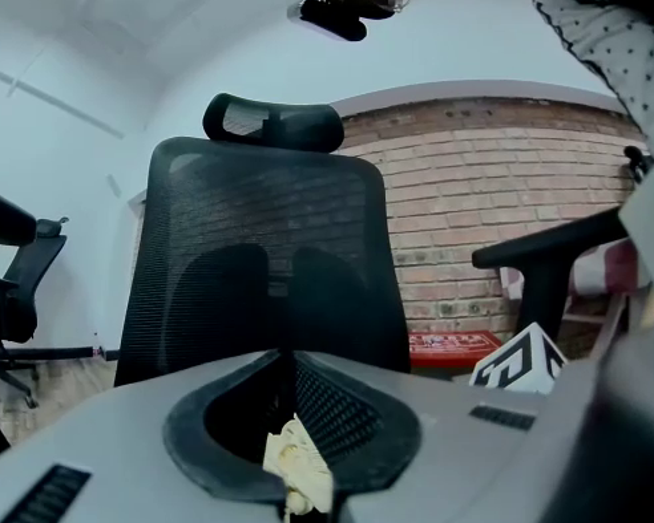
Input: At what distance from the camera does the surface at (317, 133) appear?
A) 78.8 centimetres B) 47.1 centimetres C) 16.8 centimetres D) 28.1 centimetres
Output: B) 47.1 centimetres
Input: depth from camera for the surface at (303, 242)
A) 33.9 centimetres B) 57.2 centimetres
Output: A) 33.9 centimetres
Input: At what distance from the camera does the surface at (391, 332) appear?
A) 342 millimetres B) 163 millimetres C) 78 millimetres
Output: A) 342 millimetres
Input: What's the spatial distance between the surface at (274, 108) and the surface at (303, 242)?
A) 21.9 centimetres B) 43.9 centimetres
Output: B) 43.9 centimetres
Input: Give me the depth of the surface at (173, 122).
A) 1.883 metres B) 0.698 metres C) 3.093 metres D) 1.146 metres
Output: D) 1.146 metres
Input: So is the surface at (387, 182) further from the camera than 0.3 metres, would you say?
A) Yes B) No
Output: A) Yes
